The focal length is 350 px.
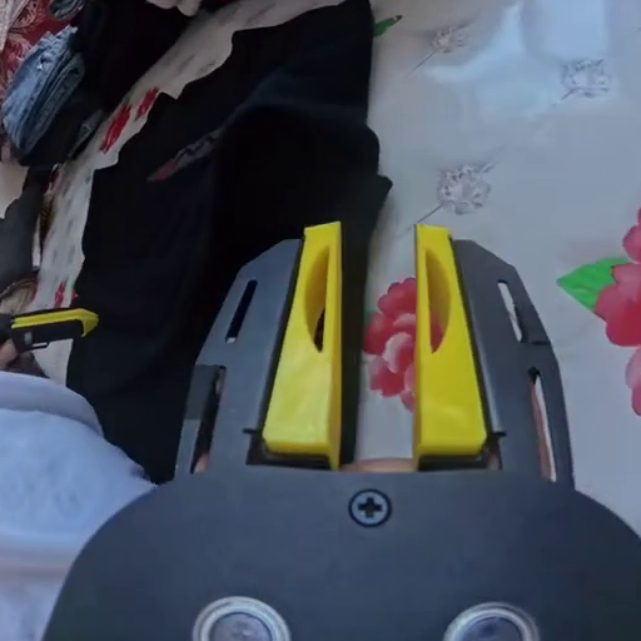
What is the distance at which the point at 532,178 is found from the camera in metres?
0.172

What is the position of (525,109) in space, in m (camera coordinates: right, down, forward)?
(0.135, -0.133, 0.176)

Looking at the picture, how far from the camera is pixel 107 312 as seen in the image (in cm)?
41.2

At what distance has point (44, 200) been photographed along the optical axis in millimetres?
950

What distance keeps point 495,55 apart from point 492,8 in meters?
0.064

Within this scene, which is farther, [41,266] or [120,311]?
[41,266]

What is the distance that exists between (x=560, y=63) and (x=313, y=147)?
0.628 ft

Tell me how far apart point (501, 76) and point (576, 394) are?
0.216m

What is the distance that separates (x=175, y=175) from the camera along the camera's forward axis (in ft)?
1.304

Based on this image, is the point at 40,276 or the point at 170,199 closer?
the point at 170,199

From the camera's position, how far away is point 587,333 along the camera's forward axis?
15.0 centimetres

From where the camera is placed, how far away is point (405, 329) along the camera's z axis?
0.697 feet

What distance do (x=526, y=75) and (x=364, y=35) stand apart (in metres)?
0.158

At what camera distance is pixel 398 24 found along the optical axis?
24.6 cm

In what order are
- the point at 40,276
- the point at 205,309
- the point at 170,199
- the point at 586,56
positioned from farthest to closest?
1. the point at 40,276
2. the point at 170,199
3. the point at 205,309
4. the point at 586,56

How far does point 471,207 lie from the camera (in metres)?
0.194

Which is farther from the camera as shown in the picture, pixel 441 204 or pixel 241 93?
pixel 241 93

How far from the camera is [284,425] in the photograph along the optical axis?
0.231ft

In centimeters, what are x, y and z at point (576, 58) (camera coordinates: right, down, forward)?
(17.7, -17.1, 15.3)

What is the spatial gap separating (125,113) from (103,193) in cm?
32.2

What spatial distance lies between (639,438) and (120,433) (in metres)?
0.455

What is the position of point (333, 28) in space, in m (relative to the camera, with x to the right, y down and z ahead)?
(0.007, -0.290, 0.272)

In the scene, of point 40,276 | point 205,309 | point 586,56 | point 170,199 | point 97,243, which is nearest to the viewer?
point 586,56
